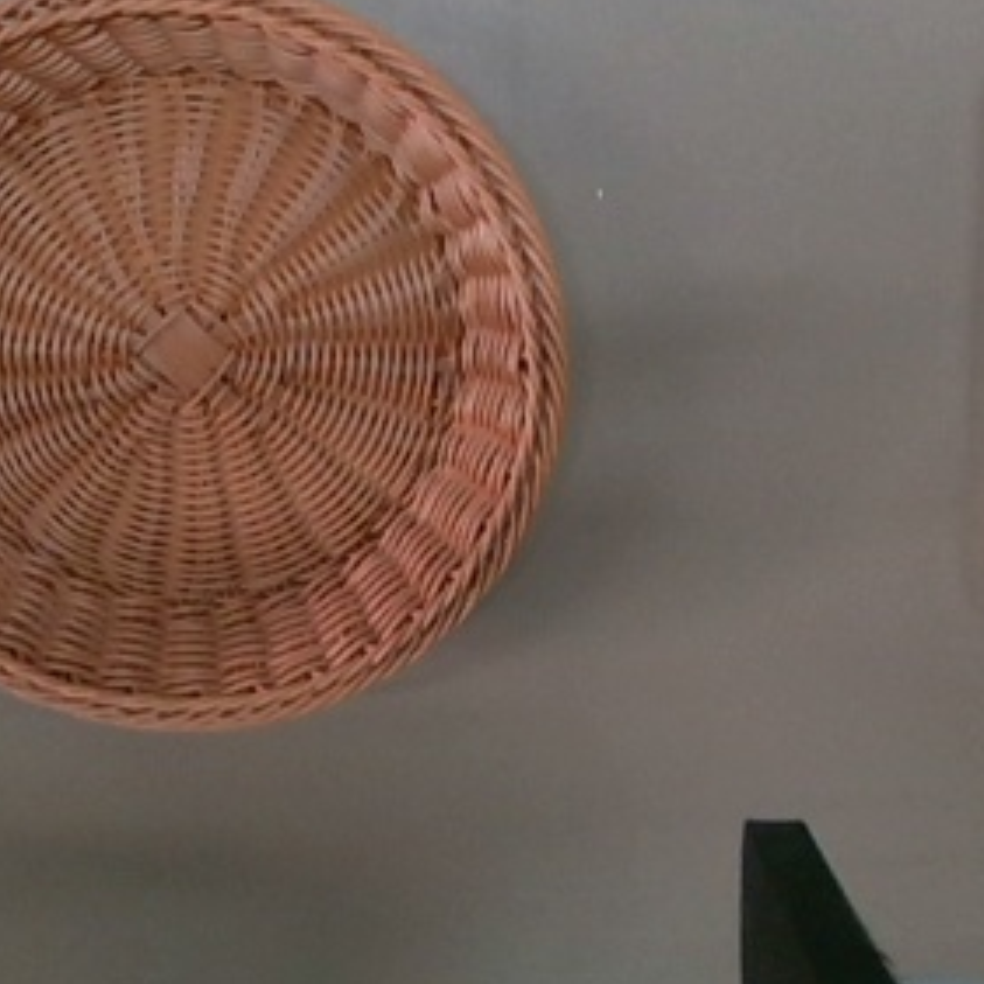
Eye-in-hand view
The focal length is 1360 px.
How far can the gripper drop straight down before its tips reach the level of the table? Around 40.7 cm.
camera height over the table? Around 55.7 cm.
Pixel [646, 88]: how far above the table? Around 0.0 cm.
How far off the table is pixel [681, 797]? Around 0.0 cm.
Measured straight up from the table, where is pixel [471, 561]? Around 5.8 cm.
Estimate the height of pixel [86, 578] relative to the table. Around 1.5 cm.
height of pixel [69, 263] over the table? Around 1.7 cm.
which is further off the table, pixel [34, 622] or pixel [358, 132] Pixel [34, 622].
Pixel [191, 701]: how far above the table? Around 5.6 cm.
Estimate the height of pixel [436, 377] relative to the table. Around 1.5 cm.
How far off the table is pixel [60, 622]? Around 3.4 cm.
